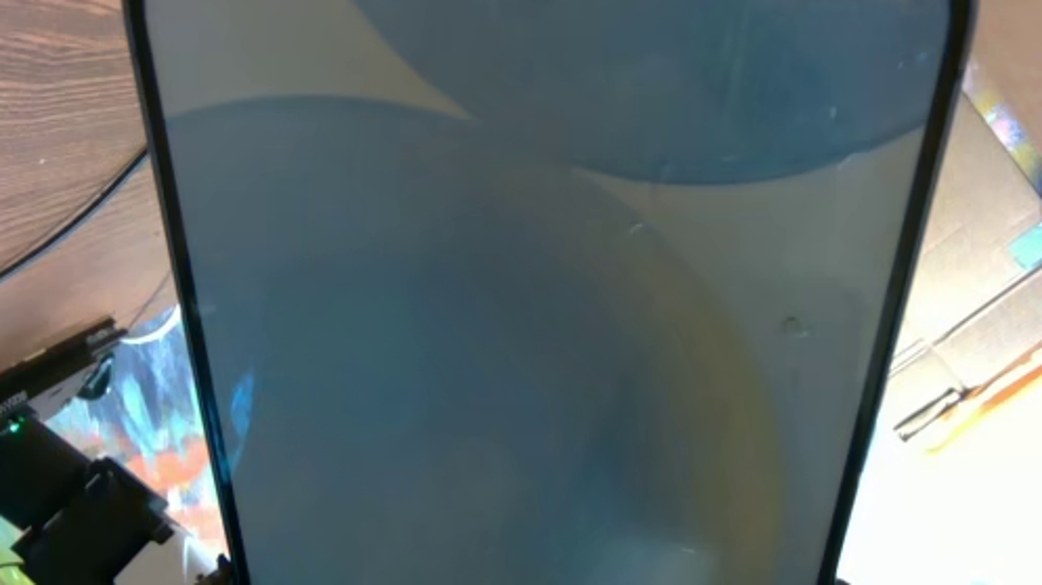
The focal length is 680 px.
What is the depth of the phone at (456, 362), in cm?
7.4
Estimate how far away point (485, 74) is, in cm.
6.4
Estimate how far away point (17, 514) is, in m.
0.443
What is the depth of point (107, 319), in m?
0.583
